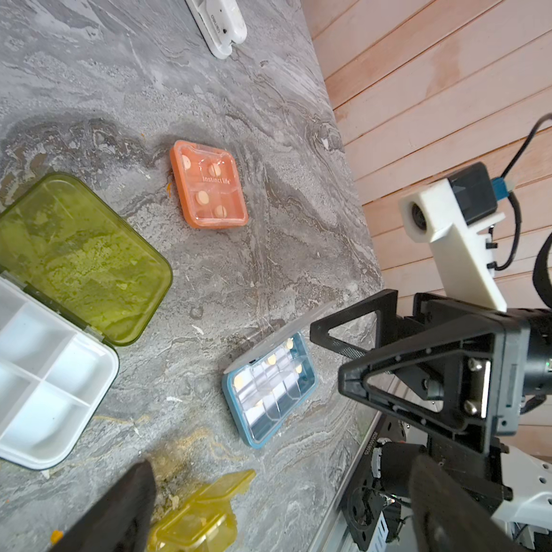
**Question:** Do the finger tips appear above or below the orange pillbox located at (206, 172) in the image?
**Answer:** below

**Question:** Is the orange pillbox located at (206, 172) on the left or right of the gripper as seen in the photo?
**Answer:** left

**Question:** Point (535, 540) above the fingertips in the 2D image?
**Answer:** no

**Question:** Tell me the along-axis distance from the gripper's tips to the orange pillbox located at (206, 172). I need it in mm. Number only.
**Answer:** 227

